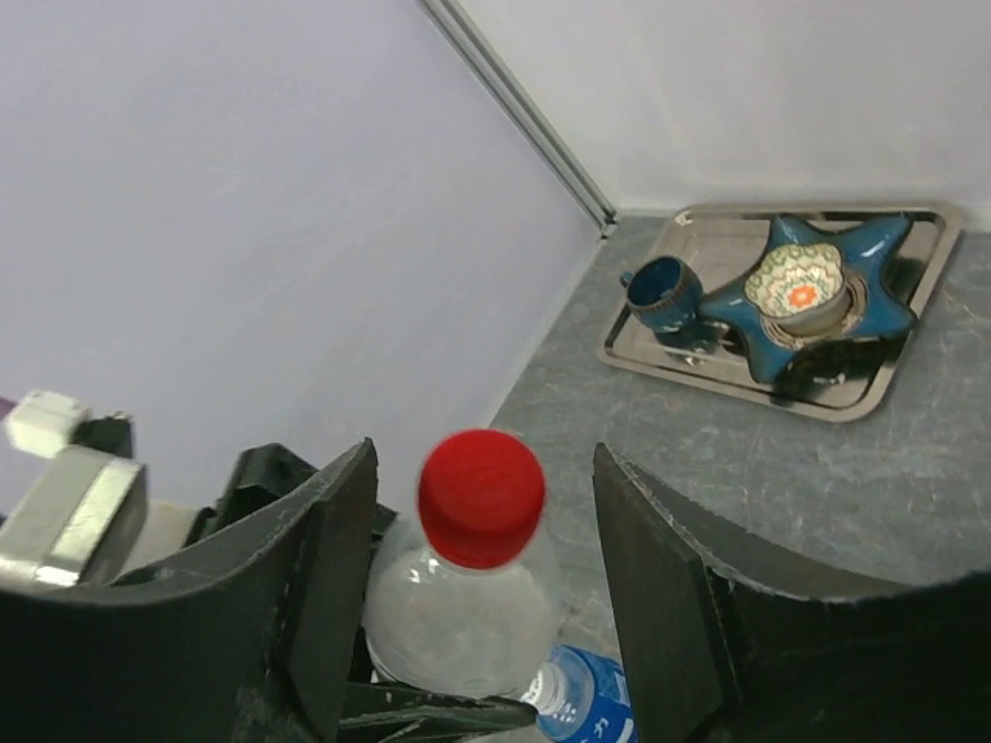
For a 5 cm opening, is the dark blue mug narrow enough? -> Nope.
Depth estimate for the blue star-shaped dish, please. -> Somewhere near 59.5 cm.
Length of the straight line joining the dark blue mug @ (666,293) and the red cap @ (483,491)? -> My estimate is 64.5 cm.
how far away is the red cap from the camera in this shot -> 14.6 cm or so.
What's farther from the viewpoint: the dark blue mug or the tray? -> That's the dark blue mug.
